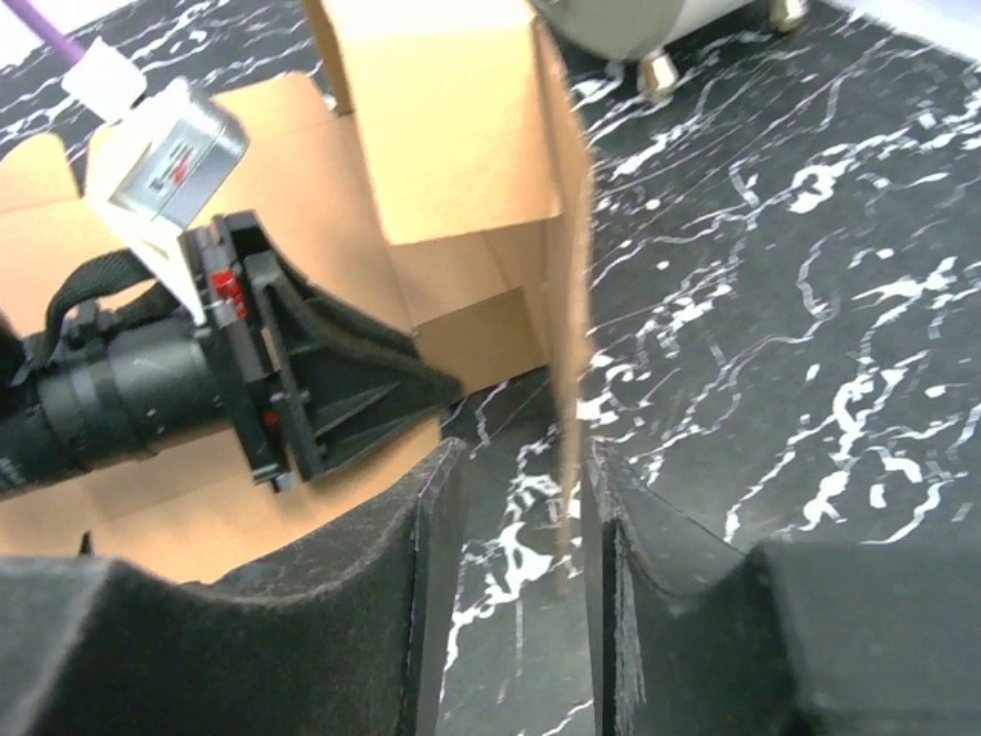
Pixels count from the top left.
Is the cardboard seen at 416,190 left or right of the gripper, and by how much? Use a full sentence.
The off-center distance of the cardboard seen at 416,190 from the gripper centerline is 3.2 centimetres to the left.
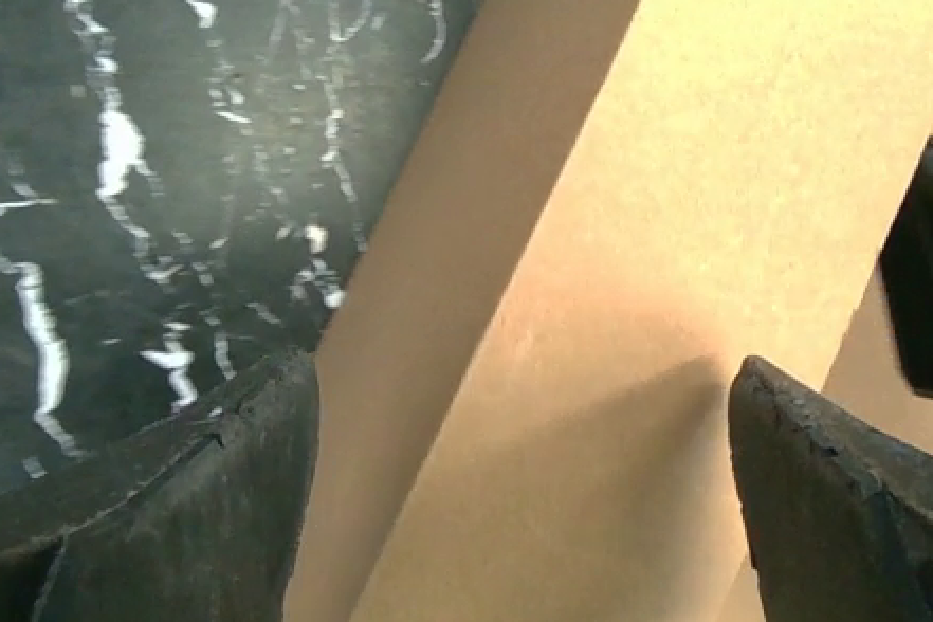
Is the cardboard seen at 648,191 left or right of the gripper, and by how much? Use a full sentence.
The off-center distance of the cardboard seen at 648,191 from the gripper centerline is 2.0 centimetres to the right.
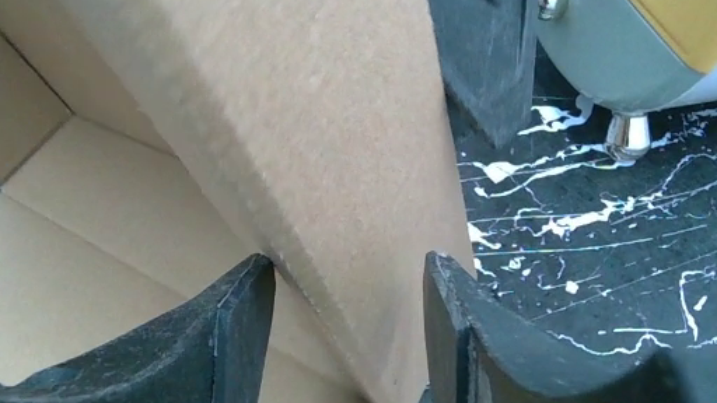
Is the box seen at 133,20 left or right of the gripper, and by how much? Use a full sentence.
The off-center distance of the box seen at 133,20 from the gripper centerline is 2.6 centimetres to the left.
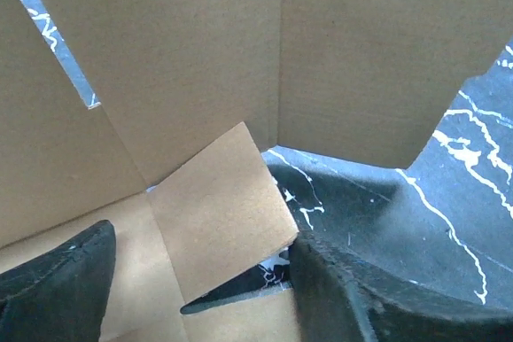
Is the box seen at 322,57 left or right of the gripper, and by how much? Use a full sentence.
The off-center distance of the box seen at 322,57 from the gripper centerline is 4.1 centimetres to the right.
